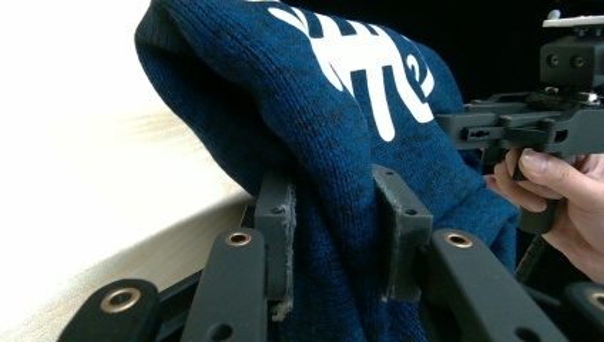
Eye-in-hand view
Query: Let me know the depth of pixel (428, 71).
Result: approx. 20 cm
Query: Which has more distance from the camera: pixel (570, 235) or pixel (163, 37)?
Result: pixel (570, 235)
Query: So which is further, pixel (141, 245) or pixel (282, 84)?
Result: pixel (141, 245)
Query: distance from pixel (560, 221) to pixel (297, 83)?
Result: approx. 29 cm
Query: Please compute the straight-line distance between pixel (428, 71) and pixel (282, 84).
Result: approx. 15 cm
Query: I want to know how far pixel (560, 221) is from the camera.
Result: approx. 26 cm
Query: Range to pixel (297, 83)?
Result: approx. 8 cm
